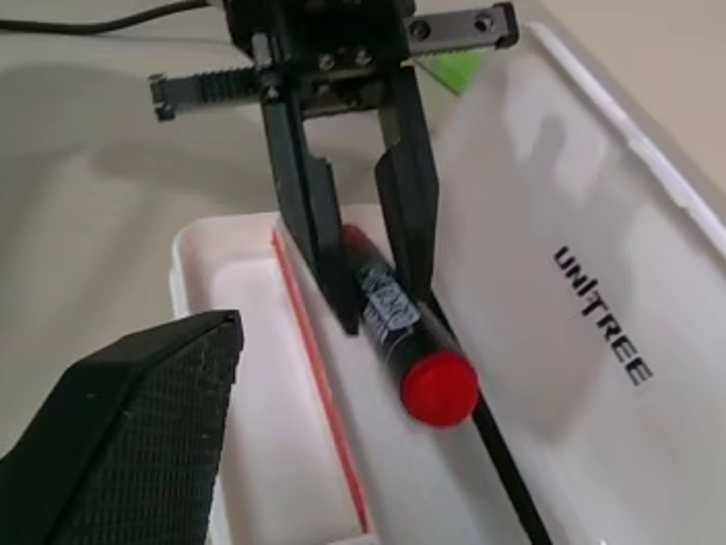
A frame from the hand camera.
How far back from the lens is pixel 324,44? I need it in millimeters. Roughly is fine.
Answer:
About 230 mm
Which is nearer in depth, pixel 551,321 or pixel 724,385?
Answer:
Pixel 724,385
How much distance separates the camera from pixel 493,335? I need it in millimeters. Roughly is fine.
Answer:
About 272 mm
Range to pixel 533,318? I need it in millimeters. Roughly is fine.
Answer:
About 255 mm
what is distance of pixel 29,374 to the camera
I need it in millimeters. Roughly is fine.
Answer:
About 275 mm
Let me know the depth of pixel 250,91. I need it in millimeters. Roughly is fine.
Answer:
About 243 mm
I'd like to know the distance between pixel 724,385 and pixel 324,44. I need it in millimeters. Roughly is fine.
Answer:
About 141 mm
